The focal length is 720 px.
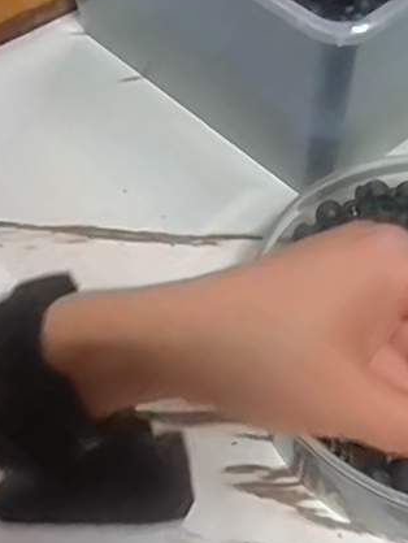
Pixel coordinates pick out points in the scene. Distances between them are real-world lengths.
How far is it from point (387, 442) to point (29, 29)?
1.471 feet

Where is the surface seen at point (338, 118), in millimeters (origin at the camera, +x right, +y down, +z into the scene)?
(73, -83, 388)

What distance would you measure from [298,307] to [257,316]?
1.2cm

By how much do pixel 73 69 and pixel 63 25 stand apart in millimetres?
50

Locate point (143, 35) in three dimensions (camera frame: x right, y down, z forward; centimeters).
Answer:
(-4.3, -17.0, 52.4)

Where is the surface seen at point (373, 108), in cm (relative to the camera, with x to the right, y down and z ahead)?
(9.6, -9.2, 40.2)

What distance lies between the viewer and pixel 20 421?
0.767 ft

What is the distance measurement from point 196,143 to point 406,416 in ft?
1.063

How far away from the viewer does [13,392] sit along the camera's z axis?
0.229 m

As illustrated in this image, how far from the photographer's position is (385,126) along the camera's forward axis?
43.5 centimetres

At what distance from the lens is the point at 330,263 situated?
8.45 inches

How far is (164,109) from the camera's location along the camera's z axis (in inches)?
20.48

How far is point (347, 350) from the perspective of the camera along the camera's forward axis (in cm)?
21.2

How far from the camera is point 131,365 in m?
0.216

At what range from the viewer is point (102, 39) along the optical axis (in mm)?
565

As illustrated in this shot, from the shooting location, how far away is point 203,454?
13.84 inches

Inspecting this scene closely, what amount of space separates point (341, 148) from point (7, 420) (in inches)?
10.17
